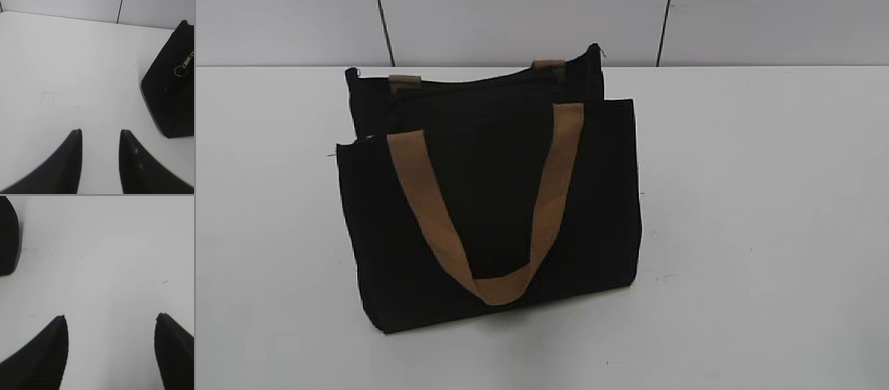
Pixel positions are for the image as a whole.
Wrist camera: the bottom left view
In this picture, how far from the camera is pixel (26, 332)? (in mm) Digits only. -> 358
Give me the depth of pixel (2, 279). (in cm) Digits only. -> 42.0
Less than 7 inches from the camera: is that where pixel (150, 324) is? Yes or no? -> no
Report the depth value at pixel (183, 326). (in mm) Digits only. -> 334
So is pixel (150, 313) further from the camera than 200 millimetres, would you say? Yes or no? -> yes
